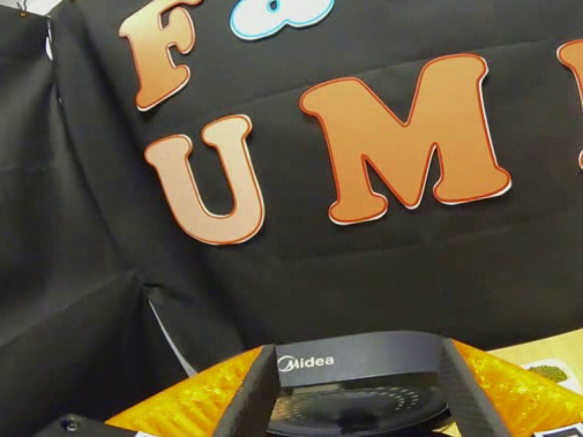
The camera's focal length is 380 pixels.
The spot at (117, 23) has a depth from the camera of 83 centimetres.
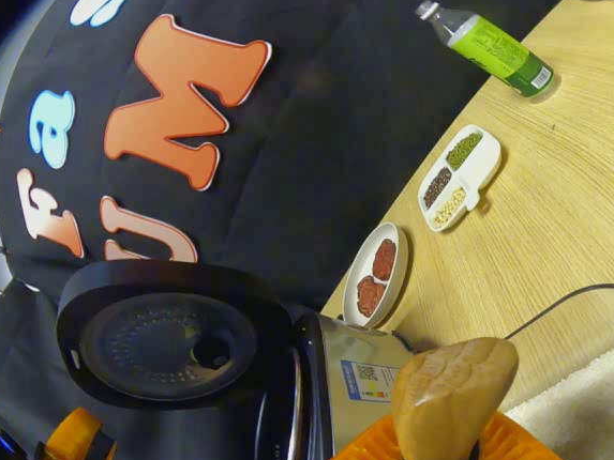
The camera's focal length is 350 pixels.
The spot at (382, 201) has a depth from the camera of 72 centimetres.
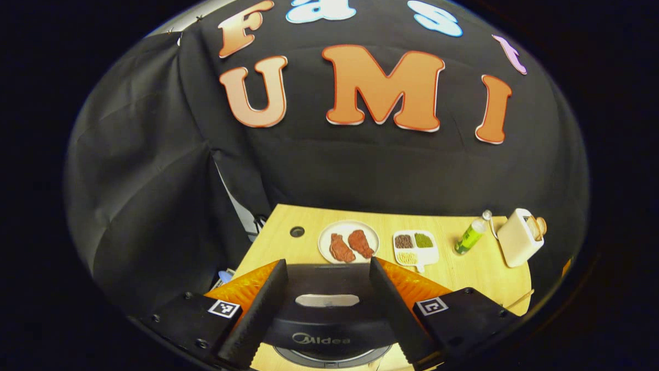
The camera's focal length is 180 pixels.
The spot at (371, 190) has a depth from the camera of 66 centimetres.
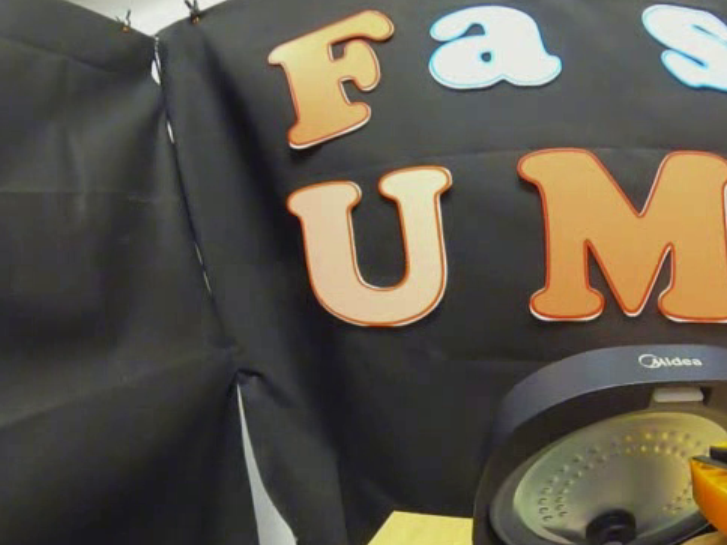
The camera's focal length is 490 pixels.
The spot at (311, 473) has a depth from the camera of 102 centimetres.
